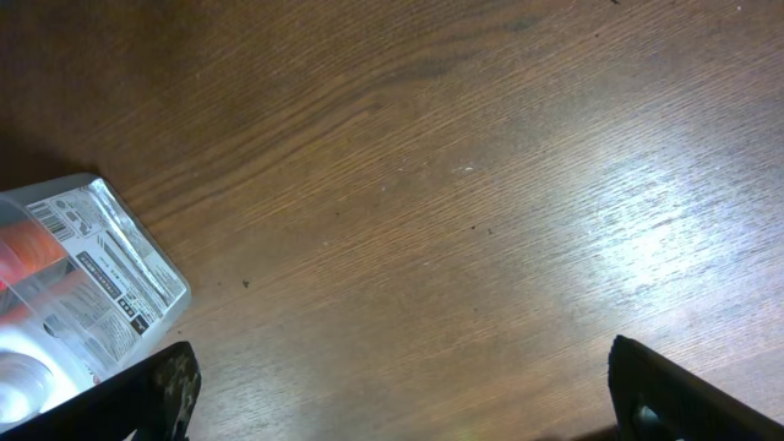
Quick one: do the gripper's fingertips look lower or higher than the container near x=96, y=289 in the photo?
lower
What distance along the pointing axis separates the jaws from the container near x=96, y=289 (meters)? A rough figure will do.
0.10m
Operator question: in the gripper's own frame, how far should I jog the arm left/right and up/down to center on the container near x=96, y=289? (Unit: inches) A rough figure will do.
6in to the left; 2in down
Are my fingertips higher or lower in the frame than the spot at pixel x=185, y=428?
higher
